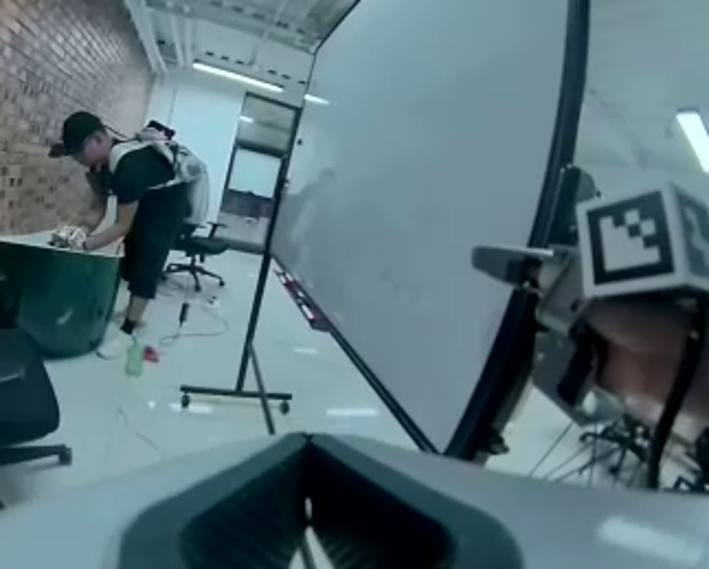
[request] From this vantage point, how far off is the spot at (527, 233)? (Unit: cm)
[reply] ~28.8 centimetres
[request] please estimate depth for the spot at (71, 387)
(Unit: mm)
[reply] ~1071 millimetres
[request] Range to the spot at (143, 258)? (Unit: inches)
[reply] ~58.7 inches
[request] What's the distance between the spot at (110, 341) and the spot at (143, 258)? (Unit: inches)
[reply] ~20.0 inches
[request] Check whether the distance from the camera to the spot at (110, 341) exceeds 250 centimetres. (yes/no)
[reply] No
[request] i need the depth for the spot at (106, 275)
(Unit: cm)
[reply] ~122.9 centimetres
